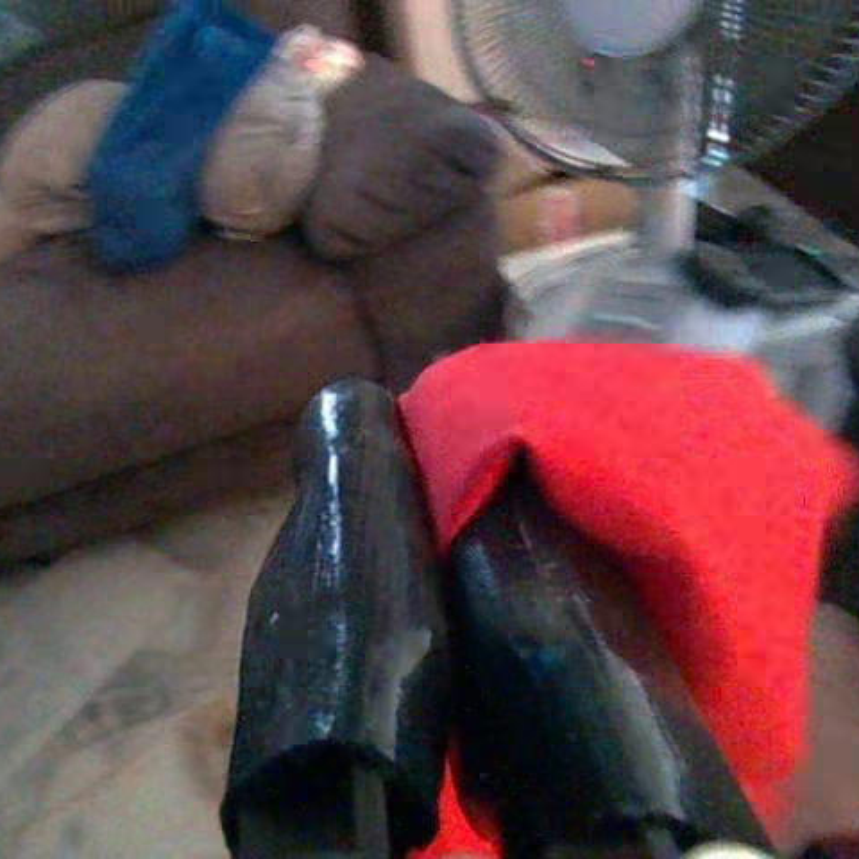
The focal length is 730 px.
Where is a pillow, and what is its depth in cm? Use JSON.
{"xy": [410, 160], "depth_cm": 88.0}
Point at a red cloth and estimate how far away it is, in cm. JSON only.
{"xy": [668, 451], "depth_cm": 6.5}
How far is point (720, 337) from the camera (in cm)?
78.9
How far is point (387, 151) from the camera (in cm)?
88.5
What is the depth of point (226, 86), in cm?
90.7
